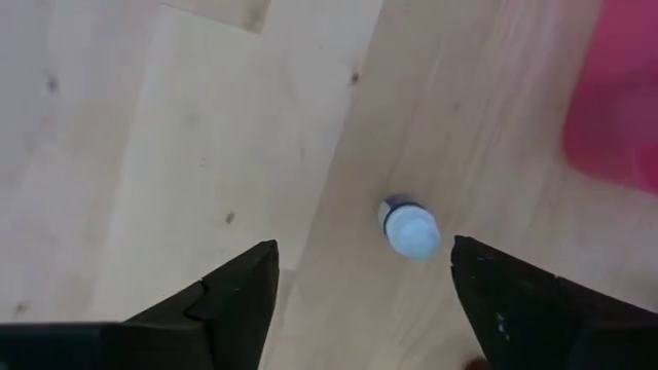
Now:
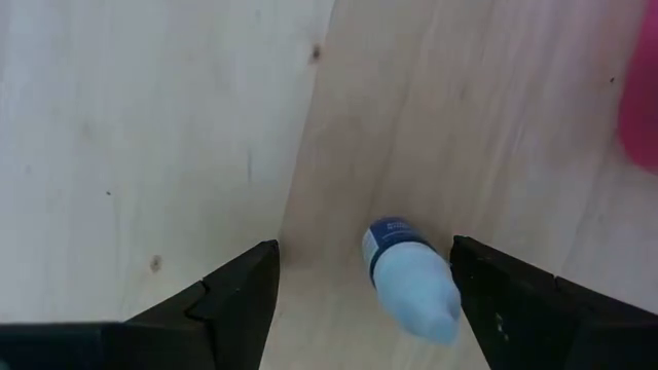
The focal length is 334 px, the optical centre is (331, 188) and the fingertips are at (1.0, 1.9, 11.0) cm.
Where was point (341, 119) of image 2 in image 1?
[370, 122]
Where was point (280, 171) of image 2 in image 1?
[322, 158]
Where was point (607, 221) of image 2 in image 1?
[553, 210]
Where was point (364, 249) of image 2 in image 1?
[379, 213]
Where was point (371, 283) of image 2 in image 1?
[384, 234]
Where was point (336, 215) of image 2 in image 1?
[360, 189]
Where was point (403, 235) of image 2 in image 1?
[406, 202]
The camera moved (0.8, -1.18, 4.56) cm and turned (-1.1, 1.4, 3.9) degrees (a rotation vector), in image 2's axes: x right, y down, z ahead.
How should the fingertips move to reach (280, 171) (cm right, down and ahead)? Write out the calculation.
In image 1: (322, 158)
Lens distortion: small
Without the rotation = (322, 158) rotated by (1.1, -1.4, -3.9) degrees = (312, 152)
Parallax in x = 312 − 280 = 32 px
Pixels from centre = 312 − 331 = -19 px
Depth = (focal length × move right − pixels from centre × move ahead) / parallax = (334 × 0.8 − (-19) × 4.56) / 32 = (267.2 − (-86.64)) / 32 = 353.84 / 32 = 11.1 cm
Right of the camera = (x − centre x) × depth / focal length = (280 − 331) × 11.1 / 334 = -1.7 cm
Down from the camera = (y − centre y) × depth / focal length = (171 − 188) × 11.1 / 334 = -0.6 cm
From the fingertips = (right, down, depth) − fingertips = (-1.7, -0.6, 11.1) − (1.0, 1.9, 11.0) = (-2.7, -2.5, 0.1) cm
Is that point where the fingertips would close? no
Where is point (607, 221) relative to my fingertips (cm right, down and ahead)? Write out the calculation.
In image 1: (553, 210)
Lens distortion: small
Without the rotation = (553, 210) rotated by (1.1, -1.4, -3.9) degrees = (542, 189)
Parallax in x = 542 − 607 = -65 px
Pixels from centre = 542 − 331 = 211 px
Depth = (focal length × move right − pixels from centre × move ahead) / parallax = (334 × 0.8 − 211 × 4.56) / (-65) = (267.2 − 962.16) / (-65) = -694.96 / (-65) = 10.7 cm
Right of the camera = (x − centre x) × depth / focal length = (607 − 331) × 10.7 / 334 = 8.8 cm
Down from the camera = (y − centre y) × depth / focal length = (221 − 188) × 10.7 / 334 = 1.1 cm
From the fingertips = (right, down, depth) − fingertips = (8.8, 1.1, 10.7) − (1.0, 1.9, 11.0) = (7.8, -0.8, -0.3) cm
Is that point where the fingertips would close? no
